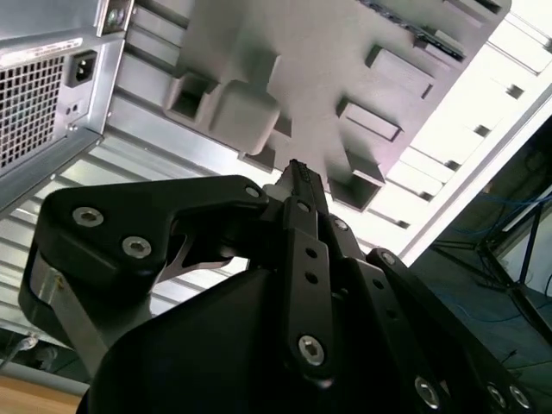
Q: Is the distance from the camera to the spot at pixel (x=49, y=269) greater than the distance to the spot at pixel (x=59, y=185)? Reply YES or NO.
A: NO.
Q: what is distance of the spot at pixel (x=128, y=260) to the camera
(Unit: cm) Leave out the unit.
A: 7.2
Q: Distance of the spot at pixel (x=488, y=360) from the lens? (Unit: cm) Leave out the unit.
A: 8.9
